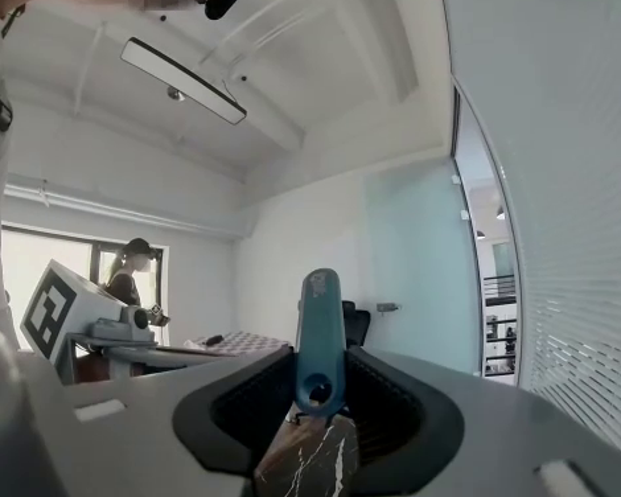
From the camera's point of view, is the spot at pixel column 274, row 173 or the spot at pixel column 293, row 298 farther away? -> The spot at pixel column 274, row 173
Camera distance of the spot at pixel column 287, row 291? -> 2.46 m
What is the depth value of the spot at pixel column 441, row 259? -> 1.56 m
